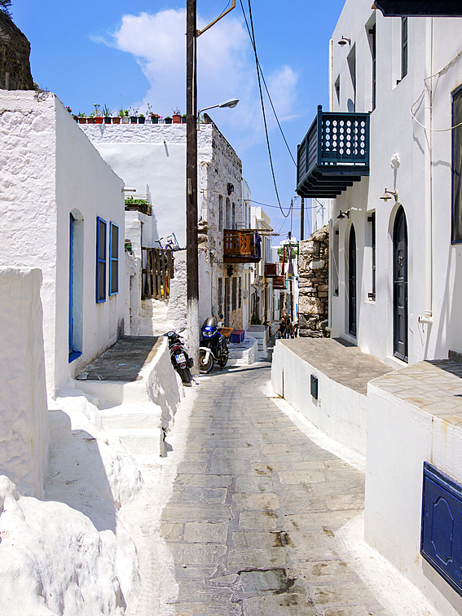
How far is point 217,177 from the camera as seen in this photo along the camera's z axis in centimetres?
1979

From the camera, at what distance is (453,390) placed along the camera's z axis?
13.9 ft

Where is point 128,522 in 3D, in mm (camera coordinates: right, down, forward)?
(-847, 1777, 4572)

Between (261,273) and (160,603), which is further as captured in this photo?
(261,273)

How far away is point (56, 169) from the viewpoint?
5.80 m

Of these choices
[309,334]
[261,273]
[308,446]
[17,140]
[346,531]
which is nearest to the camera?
[346,531]

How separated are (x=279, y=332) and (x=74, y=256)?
15310mm

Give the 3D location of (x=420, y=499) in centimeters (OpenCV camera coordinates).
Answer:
(124, 125, 350)

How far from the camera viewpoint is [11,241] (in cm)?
587

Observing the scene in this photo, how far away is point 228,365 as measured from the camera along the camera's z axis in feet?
53.1

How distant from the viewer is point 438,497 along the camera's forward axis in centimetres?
318

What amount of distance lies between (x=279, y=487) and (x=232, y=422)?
301 cm

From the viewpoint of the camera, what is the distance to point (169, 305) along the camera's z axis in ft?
56.1

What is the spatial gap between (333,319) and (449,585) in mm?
10394

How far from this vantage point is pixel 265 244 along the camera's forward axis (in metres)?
40.3

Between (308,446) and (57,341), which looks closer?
(57,341)

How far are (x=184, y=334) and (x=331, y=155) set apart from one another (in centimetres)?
702

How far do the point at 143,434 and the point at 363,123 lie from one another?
6927mm

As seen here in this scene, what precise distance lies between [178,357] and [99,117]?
12.4 m

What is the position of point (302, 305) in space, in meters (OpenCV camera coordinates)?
(1.98, -0.09, 14.56)

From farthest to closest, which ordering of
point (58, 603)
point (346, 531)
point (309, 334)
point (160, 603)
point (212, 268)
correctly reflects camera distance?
point (212, 268) → point (309, 334) → point (346, 531) → point (160, 603) → point (58, 603)

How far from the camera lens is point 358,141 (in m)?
9.59

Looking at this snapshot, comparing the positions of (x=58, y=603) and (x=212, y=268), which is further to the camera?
(x=212, y=268)
